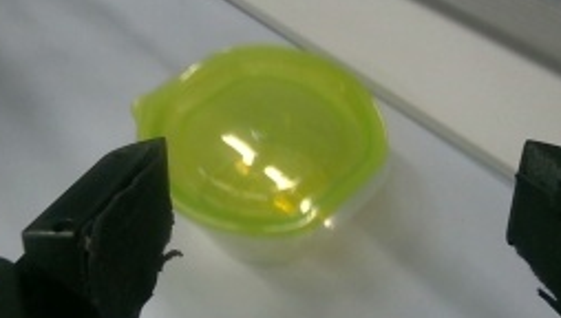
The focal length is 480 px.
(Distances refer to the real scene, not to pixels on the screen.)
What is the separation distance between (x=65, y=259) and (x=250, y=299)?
168 mm

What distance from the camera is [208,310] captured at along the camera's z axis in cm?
22.2

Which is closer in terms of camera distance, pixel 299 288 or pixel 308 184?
pixel 308 184

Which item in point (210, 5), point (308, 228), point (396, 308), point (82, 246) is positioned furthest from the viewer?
point (210, 5)

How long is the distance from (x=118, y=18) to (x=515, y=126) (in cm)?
28.3

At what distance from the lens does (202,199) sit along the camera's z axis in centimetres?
19.0

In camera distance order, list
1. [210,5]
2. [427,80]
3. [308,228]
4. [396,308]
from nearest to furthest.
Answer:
1. [308,228]
2. [396,308]
3. [427,80]
4. [210,5]

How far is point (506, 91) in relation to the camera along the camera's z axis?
0.928 feet

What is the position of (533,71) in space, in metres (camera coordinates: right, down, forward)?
(0.157, -0.054, 0.292)

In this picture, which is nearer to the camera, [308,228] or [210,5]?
[308,228]

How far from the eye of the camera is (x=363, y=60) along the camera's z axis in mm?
304

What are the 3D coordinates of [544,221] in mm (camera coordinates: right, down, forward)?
(48, 11, 86)

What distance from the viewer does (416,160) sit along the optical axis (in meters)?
0.270

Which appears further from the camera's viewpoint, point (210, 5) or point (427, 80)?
point (210, 5)

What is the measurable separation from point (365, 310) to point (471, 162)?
0.108 metres

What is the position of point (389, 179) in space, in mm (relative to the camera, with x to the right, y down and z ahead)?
(60, 12, 263)

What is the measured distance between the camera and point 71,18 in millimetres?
358

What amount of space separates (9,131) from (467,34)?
0.975 ft

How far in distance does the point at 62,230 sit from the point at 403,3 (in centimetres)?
32.0

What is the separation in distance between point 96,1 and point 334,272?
282mm

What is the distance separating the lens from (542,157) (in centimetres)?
8.6

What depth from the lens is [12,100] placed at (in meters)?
0.309

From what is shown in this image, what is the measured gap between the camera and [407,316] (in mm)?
217
